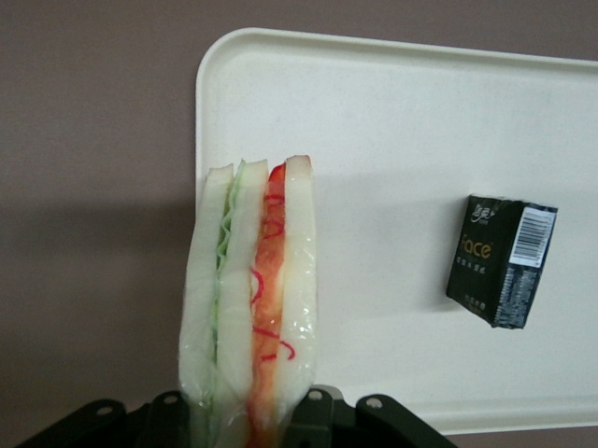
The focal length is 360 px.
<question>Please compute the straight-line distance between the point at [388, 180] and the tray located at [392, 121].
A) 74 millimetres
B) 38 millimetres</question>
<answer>B)</answer>
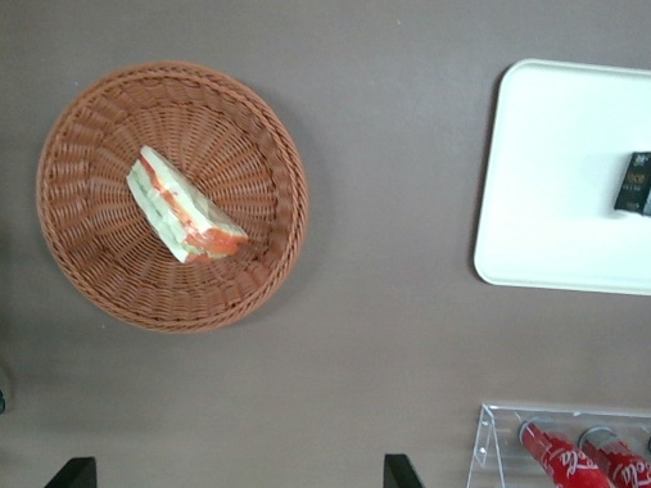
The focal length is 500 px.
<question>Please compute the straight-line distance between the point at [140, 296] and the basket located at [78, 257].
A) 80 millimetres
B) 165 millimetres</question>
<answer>A)</answer>
